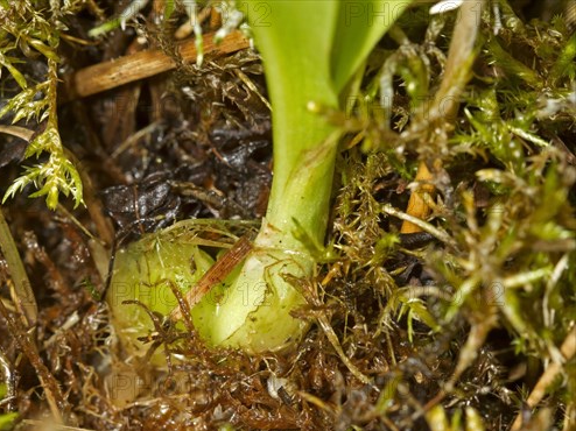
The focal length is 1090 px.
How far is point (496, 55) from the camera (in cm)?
7.9
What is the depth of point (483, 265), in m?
0.068
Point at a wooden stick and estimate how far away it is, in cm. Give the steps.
Location: (144, 64)
Endpoints: (67, 87), (246, 39)
Span in pixels = sqrt((246 - 67)^2 + (87 - 39)^2) = 185 px
Physical span ≈ 1.5 cm
Depth = focal length * physical span / span in pixels = 1090 * 1.5 / 185 = 8.8 cm
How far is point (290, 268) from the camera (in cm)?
7.7
